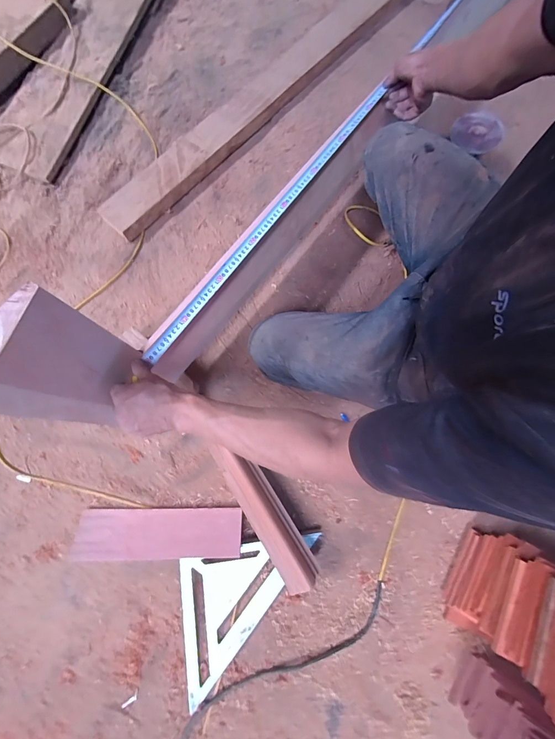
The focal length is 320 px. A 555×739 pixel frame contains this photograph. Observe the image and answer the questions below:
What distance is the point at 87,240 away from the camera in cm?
81.8

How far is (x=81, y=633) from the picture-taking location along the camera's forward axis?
2.147 feet

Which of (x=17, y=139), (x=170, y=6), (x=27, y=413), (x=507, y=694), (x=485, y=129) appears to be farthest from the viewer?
(x=170, y=6)

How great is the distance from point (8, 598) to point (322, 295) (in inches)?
37.89

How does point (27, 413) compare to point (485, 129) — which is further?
point (485, 129)

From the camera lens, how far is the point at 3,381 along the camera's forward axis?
1.030 ft

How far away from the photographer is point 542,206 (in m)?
0.28

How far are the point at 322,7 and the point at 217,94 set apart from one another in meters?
0.45

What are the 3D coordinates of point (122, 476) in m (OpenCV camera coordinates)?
(-0.350, 0.241, 0.712)

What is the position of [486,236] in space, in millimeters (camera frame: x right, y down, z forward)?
(226, -144, 342)

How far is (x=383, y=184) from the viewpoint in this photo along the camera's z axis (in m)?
0.60

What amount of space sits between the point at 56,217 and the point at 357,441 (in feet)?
3.19

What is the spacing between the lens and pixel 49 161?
0.85 m

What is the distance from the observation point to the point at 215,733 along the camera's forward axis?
2.048ft

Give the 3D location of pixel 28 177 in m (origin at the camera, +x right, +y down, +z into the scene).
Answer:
(-0.676, -0.521, 0.851)

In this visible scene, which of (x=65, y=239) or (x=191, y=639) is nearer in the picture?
(x=191, y=639)

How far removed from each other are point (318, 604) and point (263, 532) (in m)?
0.20

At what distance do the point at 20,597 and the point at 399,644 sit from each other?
0.80m

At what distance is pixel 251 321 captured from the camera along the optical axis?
787mm

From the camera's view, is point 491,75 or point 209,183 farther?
point 209,183

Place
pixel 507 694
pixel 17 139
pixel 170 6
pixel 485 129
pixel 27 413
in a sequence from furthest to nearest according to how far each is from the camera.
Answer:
pixel 170 6, pixel 17 139, pixel 485 129, pixel 507 694, pixel 27 413

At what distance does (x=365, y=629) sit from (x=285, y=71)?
1.41 m

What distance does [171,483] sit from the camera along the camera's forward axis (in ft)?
2.33
